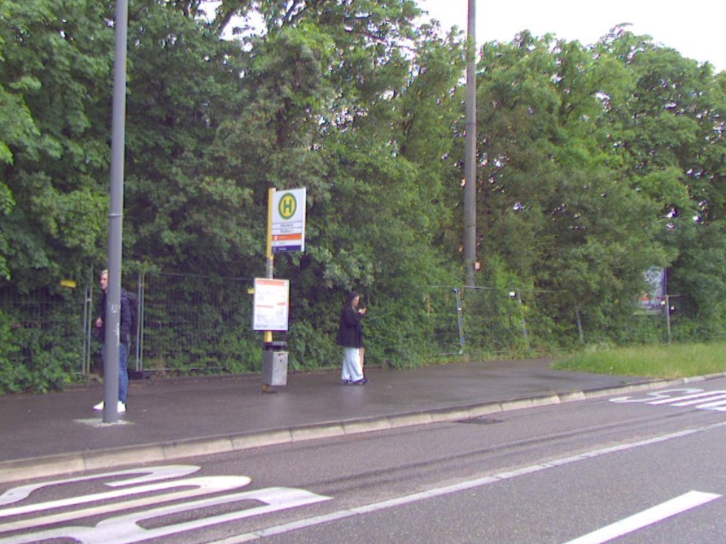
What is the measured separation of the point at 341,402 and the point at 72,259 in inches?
202

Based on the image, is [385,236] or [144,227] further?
[385,236]

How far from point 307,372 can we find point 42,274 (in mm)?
6455

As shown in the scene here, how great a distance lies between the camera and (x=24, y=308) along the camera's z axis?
13.3 m

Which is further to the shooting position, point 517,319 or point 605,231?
point 605,231

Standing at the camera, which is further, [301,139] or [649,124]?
[649,124]

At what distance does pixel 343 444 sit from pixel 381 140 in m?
10.6

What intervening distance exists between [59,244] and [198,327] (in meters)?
3.45

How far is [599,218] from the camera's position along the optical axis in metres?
29.8

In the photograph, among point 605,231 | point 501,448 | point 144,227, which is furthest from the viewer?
point 605,231

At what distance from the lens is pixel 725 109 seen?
37.8 meters

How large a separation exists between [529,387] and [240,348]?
566 centimetres

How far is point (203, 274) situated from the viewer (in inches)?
629

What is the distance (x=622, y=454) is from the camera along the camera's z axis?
367 inches

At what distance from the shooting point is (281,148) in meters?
17.1

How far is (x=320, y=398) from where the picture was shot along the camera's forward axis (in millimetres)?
12565

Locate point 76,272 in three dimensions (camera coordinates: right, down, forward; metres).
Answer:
(-4.92, 0.00, 13.34)

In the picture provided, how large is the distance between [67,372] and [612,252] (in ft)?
63.7

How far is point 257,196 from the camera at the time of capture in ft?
54.3

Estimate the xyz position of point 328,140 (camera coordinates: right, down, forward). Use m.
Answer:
(-0.80, -2.79, 18.03)

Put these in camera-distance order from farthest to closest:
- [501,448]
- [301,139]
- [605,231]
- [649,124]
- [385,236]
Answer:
[649,124], [605,231], [385,236], [301,139], [501,448]

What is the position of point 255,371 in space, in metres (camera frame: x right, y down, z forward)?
(-2.20, 1.94, 16.32)

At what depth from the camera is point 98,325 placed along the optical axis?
423 inches
